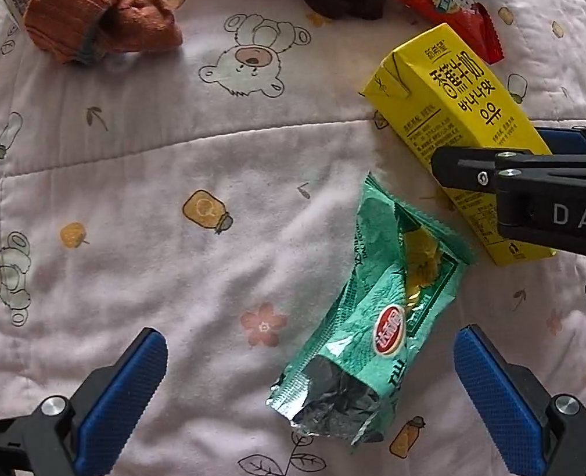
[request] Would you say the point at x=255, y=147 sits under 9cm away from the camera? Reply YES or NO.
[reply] NO.
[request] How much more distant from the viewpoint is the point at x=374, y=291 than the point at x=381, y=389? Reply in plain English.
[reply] Depth-wise, the point at x=374, y=291 exceeds the point at x=381, y=389 by 3.2cm.
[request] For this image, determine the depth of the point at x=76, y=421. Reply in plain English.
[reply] The camera's distance to the point at x=76, y=421 comes out to 6.9cm.
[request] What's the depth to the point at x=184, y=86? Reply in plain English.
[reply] The camera is separated from the point at x=184, y=86 by 15.8cm.
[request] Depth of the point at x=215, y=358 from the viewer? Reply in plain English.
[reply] The camera sees the point at x=215, y=358 at a depth of 14.3cm.
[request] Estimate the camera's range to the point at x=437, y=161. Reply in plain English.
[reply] The point at x=437, y=161 appears at a camera distance of 14.6cm.
